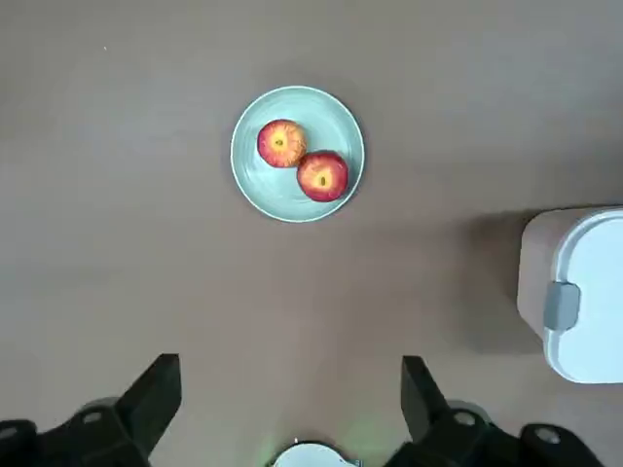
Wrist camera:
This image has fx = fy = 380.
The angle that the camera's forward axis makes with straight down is 14 deg.
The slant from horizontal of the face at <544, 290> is 76 deg.
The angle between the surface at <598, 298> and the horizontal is 1 deg.
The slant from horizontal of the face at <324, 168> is 6 deg.
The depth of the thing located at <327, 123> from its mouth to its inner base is 0.014 meters.
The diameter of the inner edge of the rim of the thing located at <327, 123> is 0.188 meters.
